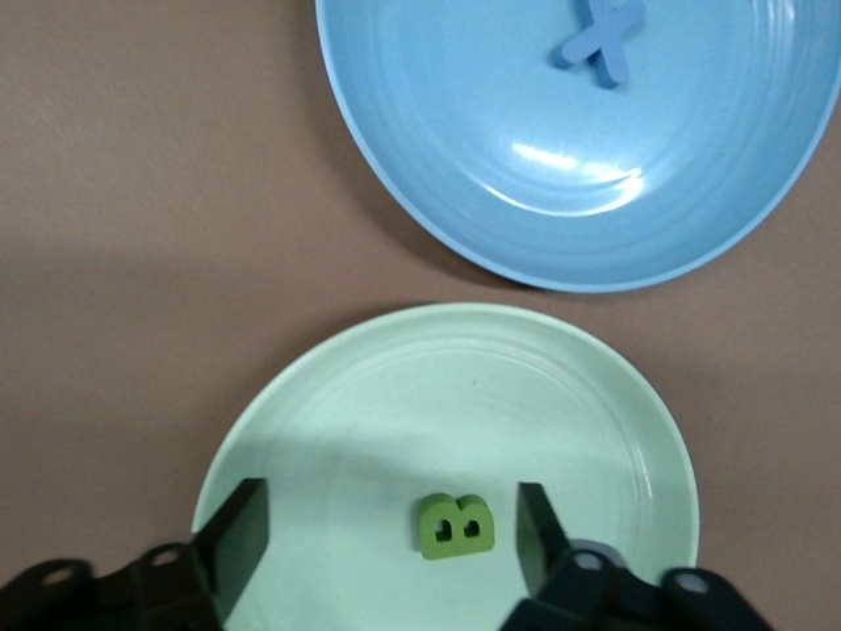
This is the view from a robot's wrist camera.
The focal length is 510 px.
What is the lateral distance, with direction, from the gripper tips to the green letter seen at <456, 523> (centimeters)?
For the green letter seen at <456, 523>: 2.3 centimeters right.
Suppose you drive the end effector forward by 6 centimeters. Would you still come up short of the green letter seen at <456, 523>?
no
